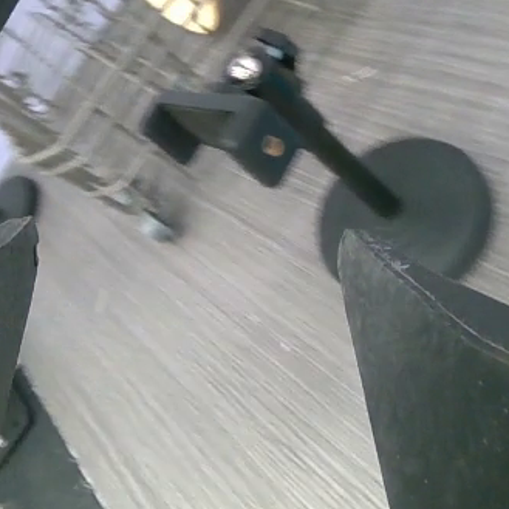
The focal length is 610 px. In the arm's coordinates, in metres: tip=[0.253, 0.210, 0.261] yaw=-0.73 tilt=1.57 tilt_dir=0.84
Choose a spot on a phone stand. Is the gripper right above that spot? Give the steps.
Phone stand: pixel (416, 194)
Going straight down, the gripper lands at: (501, 453)
Error right in the image ≈ 0.000 m
Error up in the image ≈ 0.145 m
Image right, in the arm's axes = (cos(yaw), sin(yaw)) = (cos(-0.73), sin(-0.73)) = (0.745, -0.667)
Image up, in the arm's axes = (-sin(yaw), cos(yaw)) = (0.667, 0.745)
Move = error right * image right + error up * image up = 0.000 * (0.745, -0.667) + 0.145 * (0.667, 0.745) = (0.097, 0.108) m
Goal = tip + move = (0.253, 0.210) + (0.097, 0.108) = (0.350, 0.318) m
Distance to move = sqrt(0.097^2 + 0.108^2) = 0.145 m
Lined up (within 0.02 m)? 0.145 >= 0.02, so no
